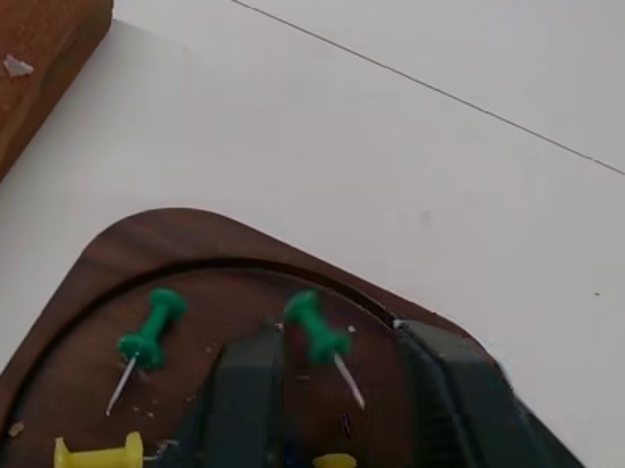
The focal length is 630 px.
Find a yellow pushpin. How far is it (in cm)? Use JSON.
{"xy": [105, 465], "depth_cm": 9.6}
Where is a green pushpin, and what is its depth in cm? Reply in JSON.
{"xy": [141, 349], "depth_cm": 10.8}
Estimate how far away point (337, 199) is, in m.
0.158
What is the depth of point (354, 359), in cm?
12.6
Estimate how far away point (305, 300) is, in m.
0.128
